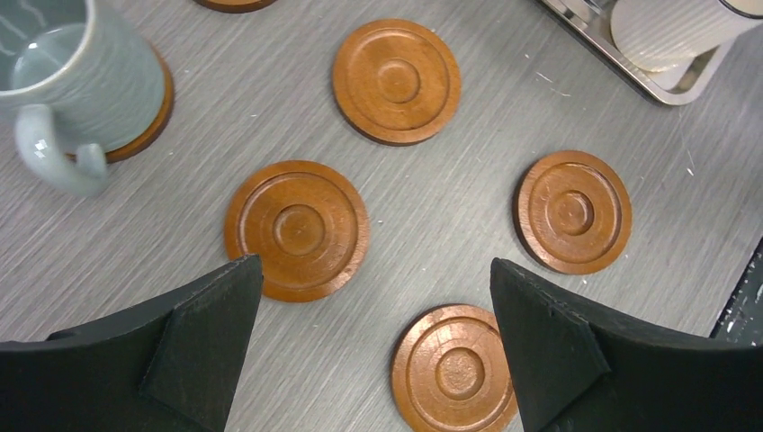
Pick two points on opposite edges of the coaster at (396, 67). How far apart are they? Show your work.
Actual size: about 10.8 cm
Edge pixels: (333, 82), (460, 82)
Apparent size = 460 - 333 = 127 px
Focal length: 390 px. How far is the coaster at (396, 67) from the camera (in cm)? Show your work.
Depth = focal length * actual size / apparent size = 390 * 10.8 / 127 = 33.2 cm
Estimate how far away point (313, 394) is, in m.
0.295
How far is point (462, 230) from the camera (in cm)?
32.9
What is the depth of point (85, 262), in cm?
28.1
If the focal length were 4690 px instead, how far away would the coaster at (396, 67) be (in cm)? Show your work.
Depth = focal length * actual size / apparent size = 4690 * 10.8 / 127 = 398.8 cm
